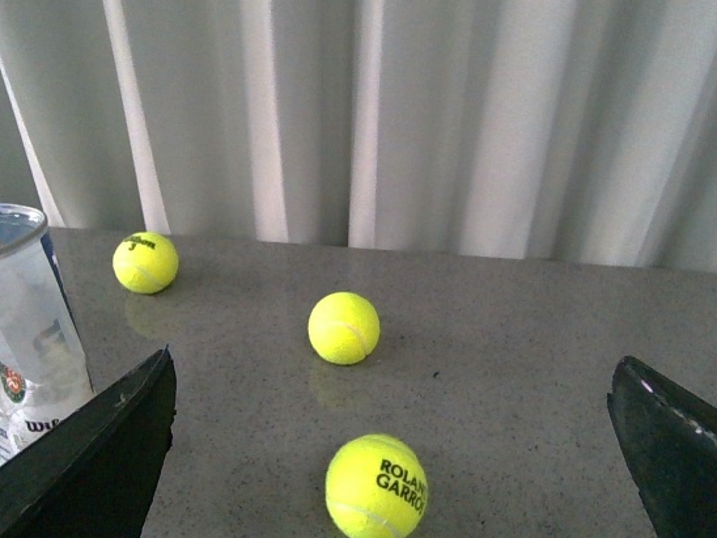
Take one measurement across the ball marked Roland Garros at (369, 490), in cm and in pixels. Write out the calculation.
True span ≈ 6.5 cm
Opposite edges: (325, 490), (428, 490)
Apparent span = 428 - 325 = 103 px
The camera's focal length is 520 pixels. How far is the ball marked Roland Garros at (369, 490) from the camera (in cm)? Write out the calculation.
Depth = focal length * true span / apparent span = 520 * 6.5 / 103 = 32.8 cm
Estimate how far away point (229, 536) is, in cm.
34.9
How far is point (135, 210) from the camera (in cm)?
74.4
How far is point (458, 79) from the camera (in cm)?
60.5
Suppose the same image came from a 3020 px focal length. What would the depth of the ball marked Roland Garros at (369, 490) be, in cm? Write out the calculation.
Depth = focal length * true span / apparent span = 3020 * 6.5 / 103 = 190.6 cm
